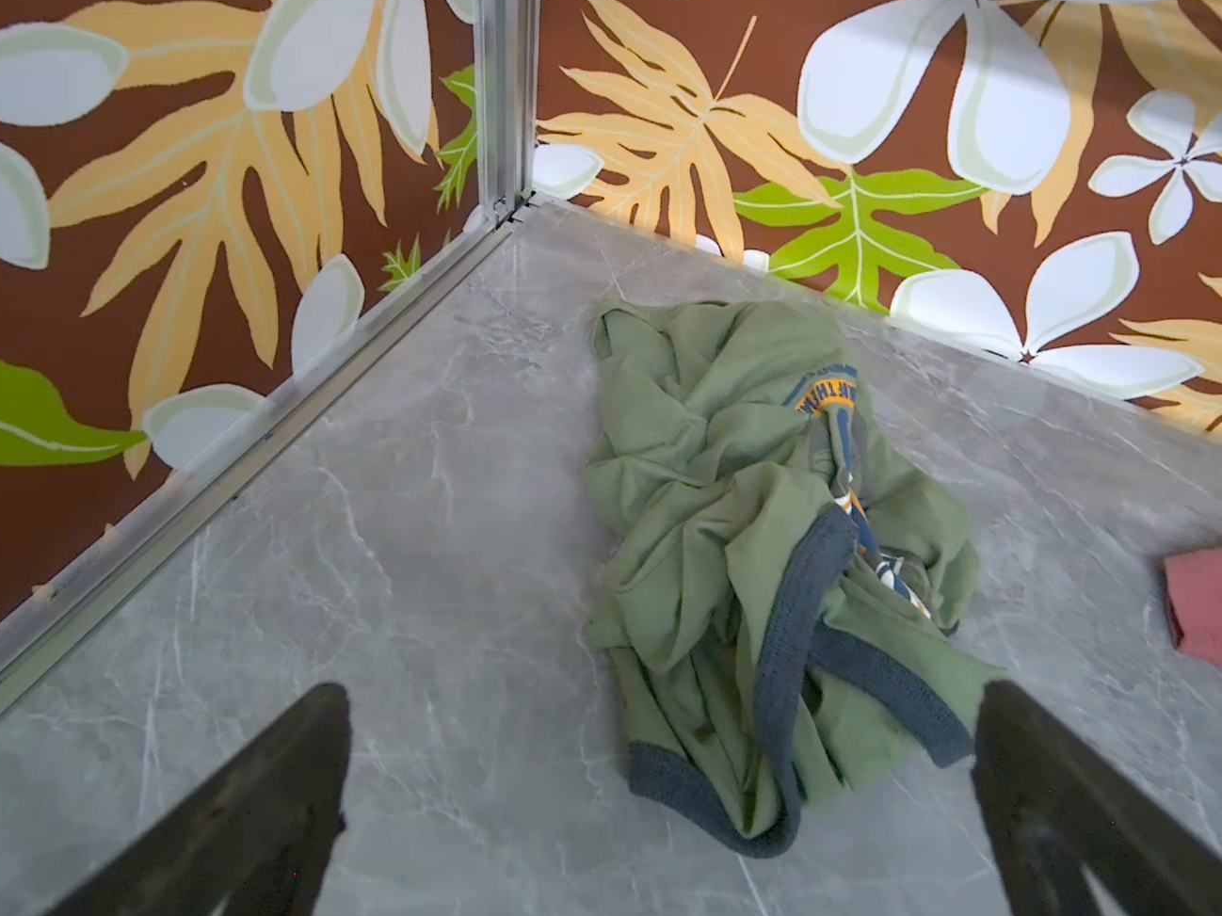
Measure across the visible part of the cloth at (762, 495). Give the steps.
True span ≈ 25.3 cm
Opposite edges: (729, 304), (817, 803)
Span in pixels = √((817 - 729)² + (803 - 304)²) = 507 px
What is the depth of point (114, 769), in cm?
23.2
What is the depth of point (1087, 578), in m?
0.364
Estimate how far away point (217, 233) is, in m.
0.336
